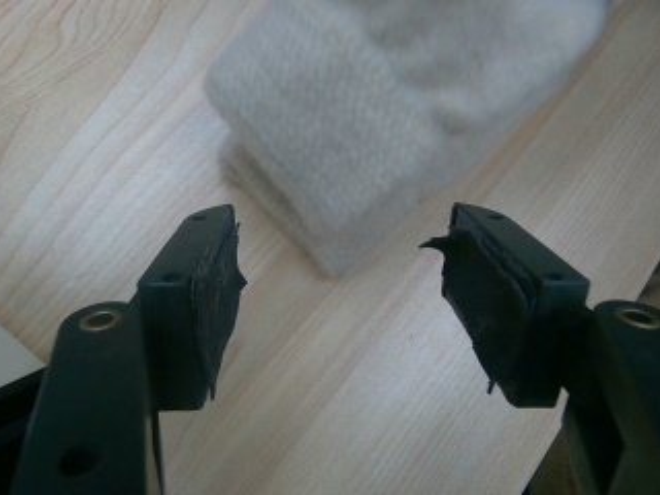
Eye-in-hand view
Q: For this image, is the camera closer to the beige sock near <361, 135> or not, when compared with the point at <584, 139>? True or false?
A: true
